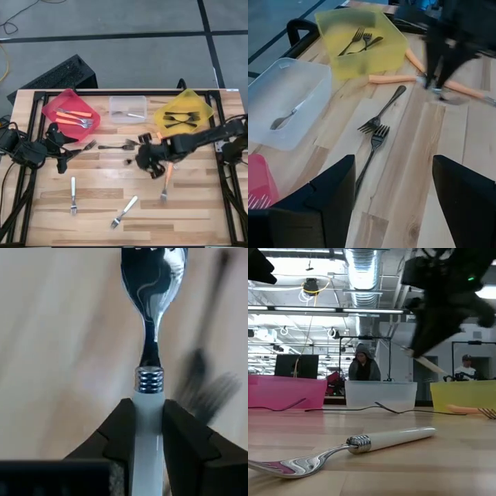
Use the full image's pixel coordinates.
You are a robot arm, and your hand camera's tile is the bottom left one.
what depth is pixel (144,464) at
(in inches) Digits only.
4.0
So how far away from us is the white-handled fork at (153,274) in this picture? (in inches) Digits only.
3.4
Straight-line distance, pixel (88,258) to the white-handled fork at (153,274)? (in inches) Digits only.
5.3
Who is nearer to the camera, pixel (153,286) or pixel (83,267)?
pixel (153,286)
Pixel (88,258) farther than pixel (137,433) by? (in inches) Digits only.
4.1
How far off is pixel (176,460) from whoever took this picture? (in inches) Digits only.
3.1
